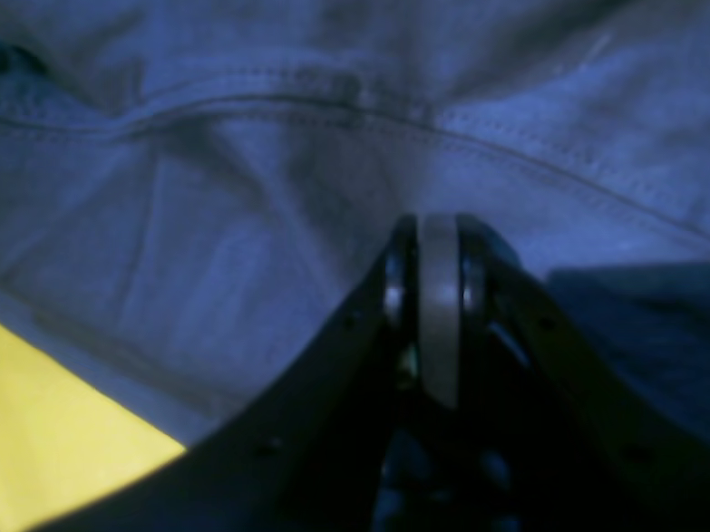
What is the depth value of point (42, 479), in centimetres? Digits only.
18.2
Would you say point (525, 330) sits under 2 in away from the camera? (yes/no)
no
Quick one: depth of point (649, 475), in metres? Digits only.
0.048
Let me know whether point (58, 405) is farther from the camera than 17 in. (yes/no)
no
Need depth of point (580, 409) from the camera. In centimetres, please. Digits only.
5.9
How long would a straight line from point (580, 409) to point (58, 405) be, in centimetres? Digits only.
16.9
